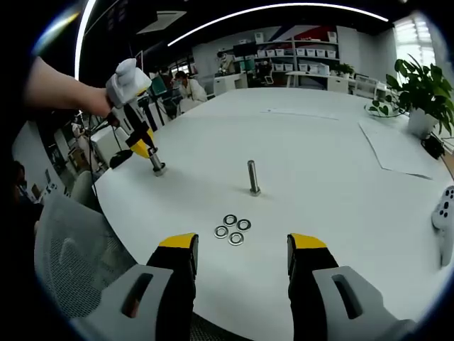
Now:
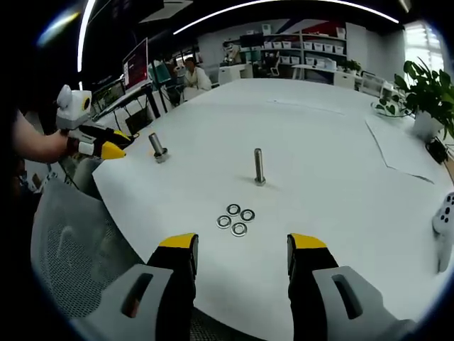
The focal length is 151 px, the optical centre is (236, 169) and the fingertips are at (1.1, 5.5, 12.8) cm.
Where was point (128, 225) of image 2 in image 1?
[128, 237]
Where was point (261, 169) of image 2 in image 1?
[255, 180]
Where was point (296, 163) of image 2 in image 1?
[290, 171]
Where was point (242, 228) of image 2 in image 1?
[239, 237]
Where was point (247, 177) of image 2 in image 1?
[243, 188]
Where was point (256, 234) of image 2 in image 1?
[253, 242]
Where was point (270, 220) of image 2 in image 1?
[266, 228]
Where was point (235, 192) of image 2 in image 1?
[231, 203]
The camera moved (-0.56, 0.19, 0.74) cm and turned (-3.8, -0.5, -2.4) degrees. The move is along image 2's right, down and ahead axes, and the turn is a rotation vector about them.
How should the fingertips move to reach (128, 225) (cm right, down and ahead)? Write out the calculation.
In image 1: (128, 237)
Lens distortion: too large to triangulate
Depth by eye ≈ 19.8 cm
Right of the camera ≈ -18.9 cm
Down from the camera ≈ 9.7 cm
Offset = (right, down, depth) − fingertips = (-18.9, 9.7, 19.8) − (1.1, 5.5, 12.8) = (-20.0, 4.2, 7.0) cm
Between the fingers? no
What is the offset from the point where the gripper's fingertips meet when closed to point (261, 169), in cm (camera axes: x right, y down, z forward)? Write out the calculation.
In image 1: (255, 180)
Lens distortion: small
With the camera's turn undone = (255, 180) rotated by (3.8, 0.5, 2.4) degrees = (256, 171)
Disparity in x = 256 − 261 = -5 px, too small to triangulate
Depth by eye ≈ 21.1 cm
Right of the camera = (x − centre x) × depth ÷ focal length = (261 − 236) × 21.1 ÷ 151 = 3.5 cm
Down from the camera = (y − centre y) × depth ÷ focal length = (169 − 169) × 21.1 ÷ 151 = 0.0 cm
Offset = (right, down, depth) − fingertips = (3.5, 0.0, 21.1) − (1.1, 5.5, 12.8) = (2.4, -5.5, 8.3) cm
Between the fingers? no
